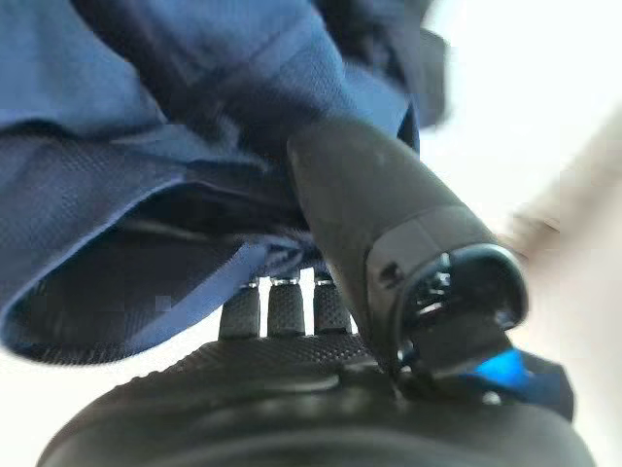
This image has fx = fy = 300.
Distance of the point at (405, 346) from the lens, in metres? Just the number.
0.054
